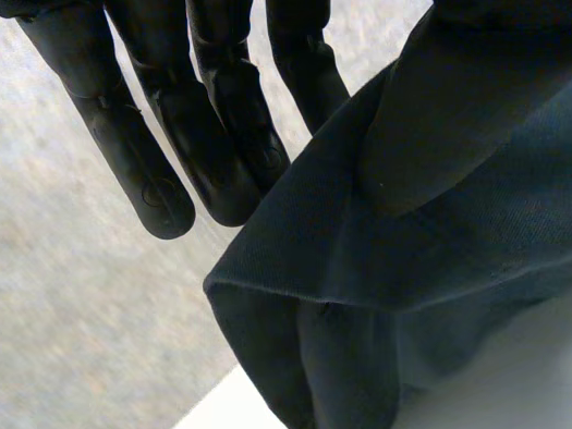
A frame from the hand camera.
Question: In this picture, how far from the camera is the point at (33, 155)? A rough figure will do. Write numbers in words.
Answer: Sixty-five centimetres

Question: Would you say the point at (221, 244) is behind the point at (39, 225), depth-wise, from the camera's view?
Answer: Yes

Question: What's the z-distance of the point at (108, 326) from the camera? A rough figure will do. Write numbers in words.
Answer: Sixty-seven centimetres

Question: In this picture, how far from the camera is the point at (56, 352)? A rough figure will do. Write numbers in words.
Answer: Sixty-four centimetres

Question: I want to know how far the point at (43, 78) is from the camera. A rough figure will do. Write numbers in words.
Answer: Sixty-six centimetres

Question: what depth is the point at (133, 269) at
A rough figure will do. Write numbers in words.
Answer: Sixty-nine centimetres

